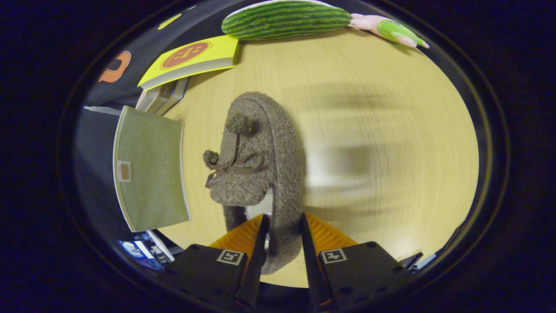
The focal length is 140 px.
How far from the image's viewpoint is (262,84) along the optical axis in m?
0.20

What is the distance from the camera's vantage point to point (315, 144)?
0.17 meters

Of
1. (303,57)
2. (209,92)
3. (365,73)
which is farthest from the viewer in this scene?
(209,92)

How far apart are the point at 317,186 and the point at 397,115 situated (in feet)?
0.50

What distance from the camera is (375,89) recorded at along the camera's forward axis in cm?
14.1

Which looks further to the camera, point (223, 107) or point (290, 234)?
point (223, 107)

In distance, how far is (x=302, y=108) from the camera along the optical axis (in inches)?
6.98

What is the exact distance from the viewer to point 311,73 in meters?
0.17

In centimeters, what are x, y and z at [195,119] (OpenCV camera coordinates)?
(-19.5, -11.0, 26.2)

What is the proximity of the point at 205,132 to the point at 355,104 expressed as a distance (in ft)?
0.86

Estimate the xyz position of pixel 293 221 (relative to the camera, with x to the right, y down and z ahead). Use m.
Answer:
(0.010, 0.065, 0.123)

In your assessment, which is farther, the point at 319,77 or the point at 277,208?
the point at 319,77

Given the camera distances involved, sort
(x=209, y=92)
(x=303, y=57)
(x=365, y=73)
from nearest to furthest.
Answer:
(x=365, y=73)
(x=303, y=57)
(x=209, y=92)

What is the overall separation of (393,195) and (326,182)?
8.8cm

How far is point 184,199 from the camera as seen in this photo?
0.839ft

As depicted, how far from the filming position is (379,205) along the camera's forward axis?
0.13 m

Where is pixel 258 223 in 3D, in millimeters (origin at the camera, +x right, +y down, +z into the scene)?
(-23, 66, 122)

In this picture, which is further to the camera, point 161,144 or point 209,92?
point 209,92

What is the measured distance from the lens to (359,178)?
146 millimetres

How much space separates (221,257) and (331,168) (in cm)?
14.7

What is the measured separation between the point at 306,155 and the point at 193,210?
0.27 m

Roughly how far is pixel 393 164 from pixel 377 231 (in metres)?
0.10

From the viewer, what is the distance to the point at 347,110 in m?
0.16
